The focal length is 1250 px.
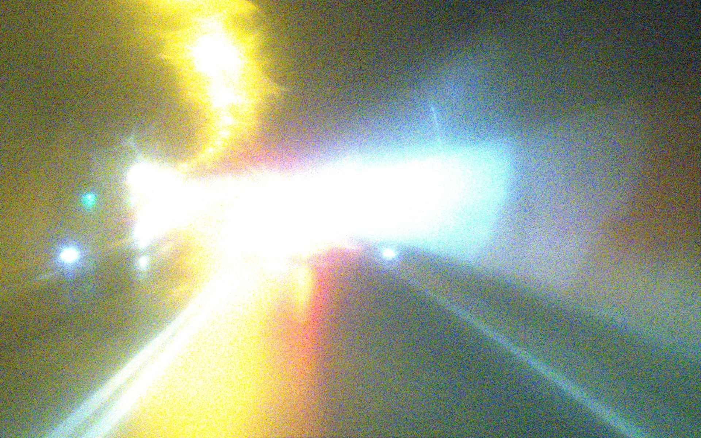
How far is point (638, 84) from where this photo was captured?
1434cm

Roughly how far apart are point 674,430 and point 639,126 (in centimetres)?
743

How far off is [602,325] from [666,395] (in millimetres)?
5335

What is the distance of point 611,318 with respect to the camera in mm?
14985

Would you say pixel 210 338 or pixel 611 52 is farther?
pixel 611 52

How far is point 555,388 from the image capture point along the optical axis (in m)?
10.6

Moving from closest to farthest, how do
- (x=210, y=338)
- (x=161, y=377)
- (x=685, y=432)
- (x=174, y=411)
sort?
(x=685, y=432)
(x=174, y=411)
(x=161, y=377)
(x=210, y=338)

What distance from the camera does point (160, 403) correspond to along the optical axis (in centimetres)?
971

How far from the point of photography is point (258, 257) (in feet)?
102

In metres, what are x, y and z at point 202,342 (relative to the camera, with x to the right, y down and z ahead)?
(-1.55, 1.35, 13.31)

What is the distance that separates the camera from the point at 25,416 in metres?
8.12

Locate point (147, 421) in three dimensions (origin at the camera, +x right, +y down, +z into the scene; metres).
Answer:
(-1.45, 1.48, 9.00)

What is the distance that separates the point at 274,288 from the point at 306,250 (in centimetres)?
124

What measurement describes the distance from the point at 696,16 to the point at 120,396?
6.52m

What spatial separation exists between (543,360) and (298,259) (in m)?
19.2

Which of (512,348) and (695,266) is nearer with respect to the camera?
(695,266)

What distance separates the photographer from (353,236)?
3130 cm

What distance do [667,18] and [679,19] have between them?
83cm

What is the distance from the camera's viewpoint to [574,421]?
922 centimetres

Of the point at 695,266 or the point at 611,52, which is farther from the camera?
the point at 611,52

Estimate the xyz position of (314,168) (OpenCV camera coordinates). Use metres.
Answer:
(-0.84, -1.13, 31.22)

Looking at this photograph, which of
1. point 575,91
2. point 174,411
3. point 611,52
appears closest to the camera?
point 174,411

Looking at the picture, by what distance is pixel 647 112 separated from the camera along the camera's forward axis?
14.0 m
